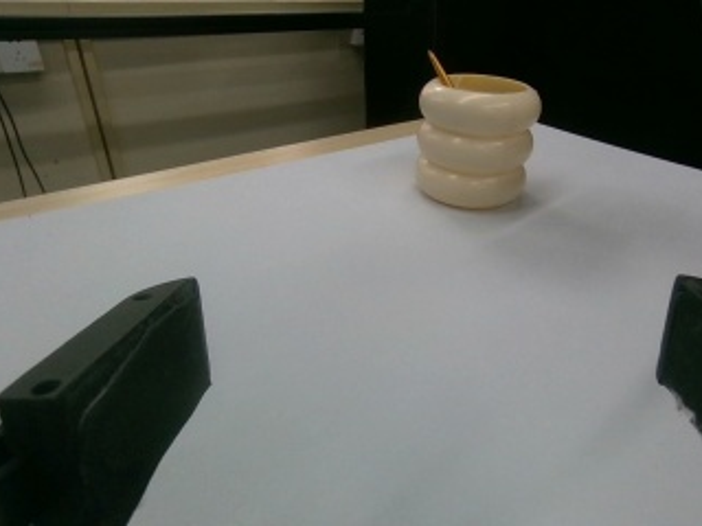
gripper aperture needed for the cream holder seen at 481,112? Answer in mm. 98 mm
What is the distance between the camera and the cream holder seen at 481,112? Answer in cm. 37.3 cm
